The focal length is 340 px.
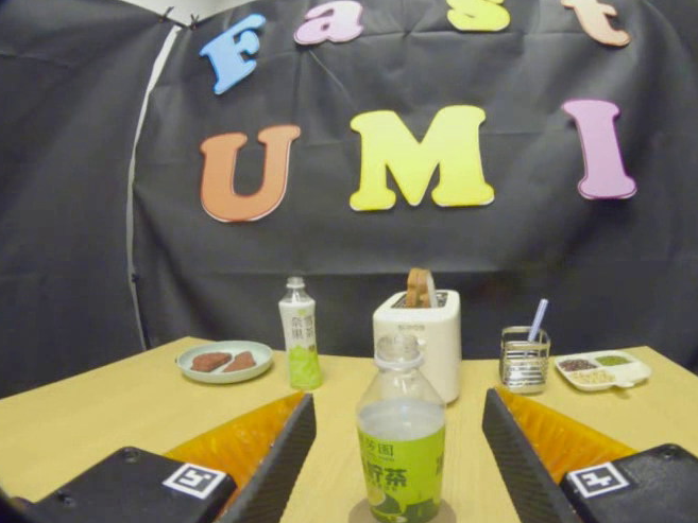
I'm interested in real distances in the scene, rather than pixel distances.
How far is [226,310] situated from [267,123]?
58.7cm

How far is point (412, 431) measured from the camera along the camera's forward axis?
0.183 meters

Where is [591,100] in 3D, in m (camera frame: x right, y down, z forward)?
(0.554, -0.450, 0.568)

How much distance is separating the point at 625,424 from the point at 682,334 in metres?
0.505

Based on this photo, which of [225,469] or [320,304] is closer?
[225,469]

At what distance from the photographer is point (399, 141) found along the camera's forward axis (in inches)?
29.08

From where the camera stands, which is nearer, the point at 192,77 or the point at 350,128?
the point at 350,128

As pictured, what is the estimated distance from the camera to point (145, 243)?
962 millimetres

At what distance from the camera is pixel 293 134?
2.688 feet

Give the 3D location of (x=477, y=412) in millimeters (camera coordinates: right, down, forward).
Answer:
(174, 249, 418)

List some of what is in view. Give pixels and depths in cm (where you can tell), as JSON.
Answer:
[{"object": "divided tray", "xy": [602, 369], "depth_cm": 42.8}, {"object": "wire holder", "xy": [525, 361]}, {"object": "green plate", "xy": [225, 361], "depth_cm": 67.6}, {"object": "white toaster", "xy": [424, 337]}, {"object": "bottle", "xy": [402, 449], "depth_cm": 18.2}]

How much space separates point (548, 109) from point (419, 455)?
814 millimetres

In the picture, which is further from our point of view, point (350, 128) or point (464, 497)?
point (350, 128)

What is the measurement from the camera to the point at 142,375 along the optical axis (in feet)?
1.996

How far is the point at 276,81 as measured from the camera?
84.0 centimetres

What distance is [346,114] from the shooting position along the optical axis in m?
0.777

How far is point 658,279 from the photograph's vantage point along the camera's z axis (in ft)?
1.767

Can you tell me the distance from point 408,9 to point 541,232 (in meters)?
0.819
